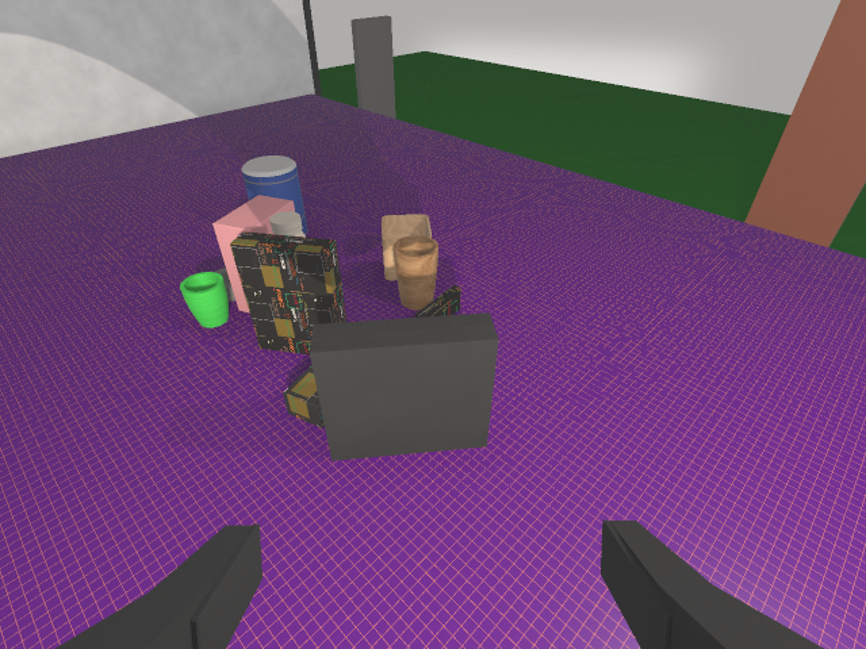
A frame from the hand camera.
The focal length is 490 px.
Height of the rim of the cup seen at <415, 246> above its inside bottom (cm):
7.4
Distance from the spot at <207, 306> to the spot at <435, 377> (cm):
30.9
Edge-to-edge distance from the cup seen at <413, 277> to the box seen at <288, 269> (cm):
8.6
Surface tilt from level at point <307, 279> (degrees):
90
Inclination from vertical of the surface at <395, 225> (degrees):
0
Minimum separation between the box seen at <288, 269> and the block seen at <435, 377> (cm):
9.8
